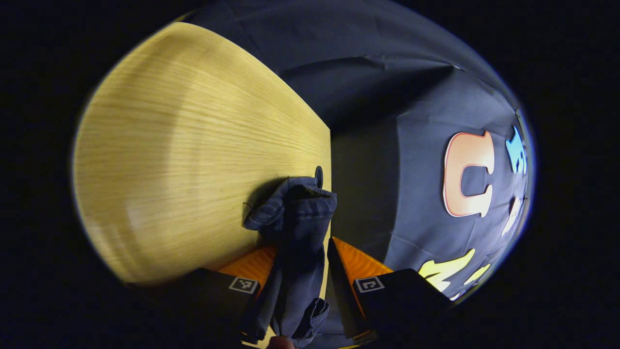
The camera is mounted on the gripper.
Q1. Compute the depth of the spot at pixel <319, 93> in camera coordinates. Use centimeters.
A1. 41.5 centimeters

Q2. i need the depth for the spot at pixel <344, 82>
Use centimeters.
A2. 37.4 centimeters

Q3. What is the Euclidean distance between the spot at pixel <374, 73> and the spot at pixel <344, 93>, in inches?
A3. 4.9 inches

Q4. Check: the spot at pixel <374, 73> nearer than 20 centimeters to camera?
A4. nope

